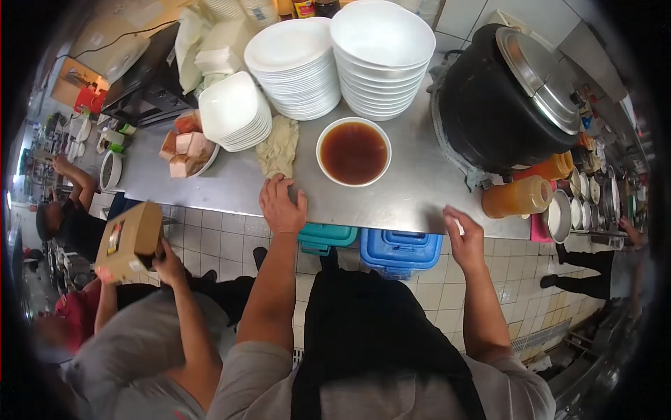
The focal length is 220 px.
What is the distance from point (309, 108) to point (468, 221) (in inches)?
17.30

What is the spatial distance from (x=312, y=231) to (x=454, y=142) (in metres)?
0.57

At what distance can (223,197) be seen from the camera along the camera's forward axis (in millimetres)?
569

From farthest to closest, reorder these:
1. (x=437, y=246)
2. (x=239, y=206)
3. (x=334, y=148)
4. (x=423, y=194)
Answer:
(x=437, y=246)
(x=239, y=206)
(x=423, y=194)
(x=334, y=148)

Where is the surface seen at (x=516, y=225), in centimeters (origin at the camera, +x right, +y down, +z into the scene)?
(55.3, 4.6, 48.4)

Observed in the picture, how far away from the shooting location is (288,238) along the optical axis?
1.592ft

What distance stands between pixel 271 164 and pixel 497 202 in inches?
23.67

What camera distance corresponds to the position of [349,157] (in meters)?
0.47

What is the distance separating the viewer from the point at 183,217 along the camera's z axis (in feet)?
4.72

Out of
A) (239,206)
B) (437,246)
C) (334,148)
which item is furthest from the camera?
(437,246)

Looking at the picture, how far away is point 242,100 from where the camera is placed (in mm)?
397

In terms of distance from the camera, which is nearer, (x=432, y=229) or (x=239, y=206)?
(x=432, y=229)

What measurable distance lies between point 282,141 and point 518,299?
6.601 ft

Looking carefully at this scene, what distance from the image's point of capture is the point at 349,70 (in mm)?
351

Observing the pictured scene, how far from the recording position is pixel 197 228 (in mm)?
1446

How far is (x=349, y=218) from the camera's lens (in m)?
0.53

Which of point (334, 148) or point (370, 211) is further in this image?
point (370, 211)

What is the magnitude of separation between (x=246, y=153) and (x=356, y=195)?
33.3 centimetres

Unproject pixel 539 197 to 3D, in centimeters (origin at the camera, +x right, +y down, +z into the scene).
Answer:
(42.1, -2.8, 29.2)

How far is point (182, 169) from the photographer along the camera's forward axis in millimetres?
475

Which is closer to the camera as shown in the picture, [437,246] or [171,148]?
[171,148]

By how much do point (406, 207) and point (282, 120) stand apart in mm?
393

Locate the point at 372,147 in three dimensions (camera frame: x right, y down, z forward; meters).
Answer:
(0.081, -0.140, 0.459)
